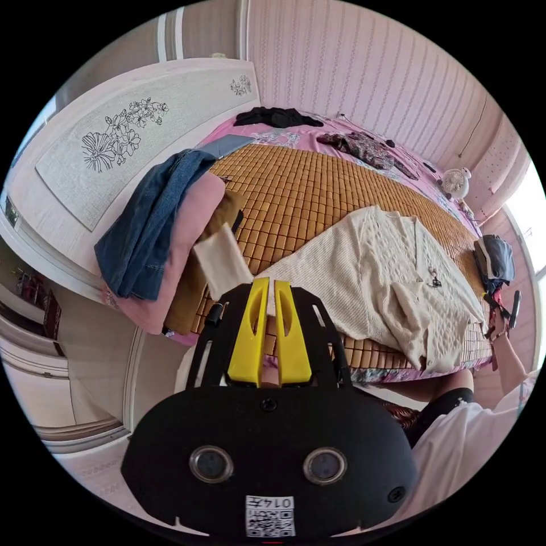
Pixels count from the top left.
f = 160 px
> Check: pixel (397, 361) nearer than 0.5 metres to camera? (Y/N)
Y
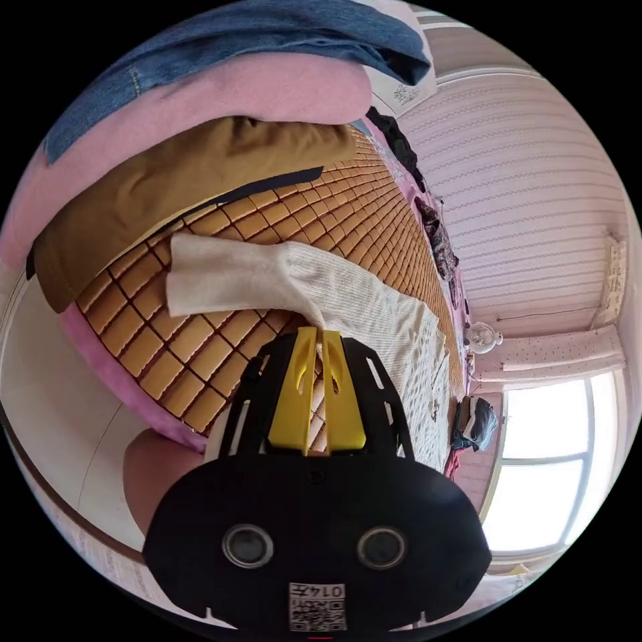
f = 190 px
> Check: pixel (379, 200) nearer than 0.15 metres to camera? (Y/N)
N
